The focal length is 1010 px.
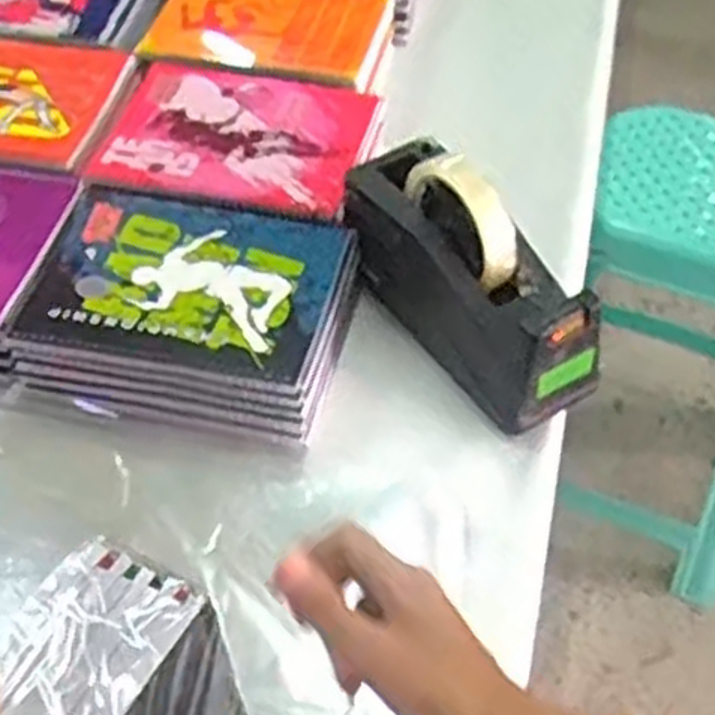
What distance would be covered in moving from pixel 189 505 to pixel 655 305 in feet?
3.345

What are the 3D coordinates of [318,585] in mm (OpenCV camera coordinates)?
(-17, 98, 435)

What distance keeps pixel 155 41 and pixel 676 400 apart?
106.2cm

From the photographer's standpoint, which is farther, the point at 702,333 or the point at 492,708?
the point at 702,333

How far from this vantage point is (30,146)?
74.7 cm

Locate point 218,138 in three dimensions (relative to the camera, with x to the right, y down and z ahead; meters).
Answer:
(-0.105, -0.164, 0.751)

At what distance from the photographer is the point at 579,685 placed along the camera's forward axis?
1.340m

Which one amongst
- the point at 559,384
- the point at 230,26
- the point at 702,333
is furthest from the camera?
the point at 702,333

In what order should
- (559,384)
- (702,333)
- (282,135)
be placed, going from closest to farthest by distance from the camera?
(559,384) < (282,135) < (702,333)

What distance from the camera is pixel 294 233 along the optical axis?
695mm

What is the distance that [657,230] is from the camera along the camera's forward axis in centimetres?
111.0

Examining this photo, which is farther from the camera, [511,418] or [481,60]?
[481,60]

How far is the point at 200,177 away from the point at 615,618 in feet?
3.036

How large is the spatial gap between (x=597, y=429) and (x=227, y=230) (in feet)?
3.300

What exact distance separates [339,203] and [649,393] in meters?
1.023

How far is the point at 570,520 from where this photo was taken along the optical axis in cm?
146.6

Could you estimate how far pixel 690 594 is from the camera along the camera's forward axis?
4.473 feet

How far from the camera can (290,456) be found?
64.5 centimetres

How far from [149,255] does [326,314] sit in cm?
12.9

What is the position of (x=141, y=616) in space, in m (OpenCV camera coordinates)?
(-0.080, 0.097, 0.373)

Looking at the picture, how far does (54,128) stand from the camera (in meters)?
0.758

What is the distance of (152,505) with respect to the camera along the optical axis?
2.030 feet

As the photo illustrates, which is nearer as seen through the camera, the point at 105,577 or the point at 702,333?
the point at 105,577
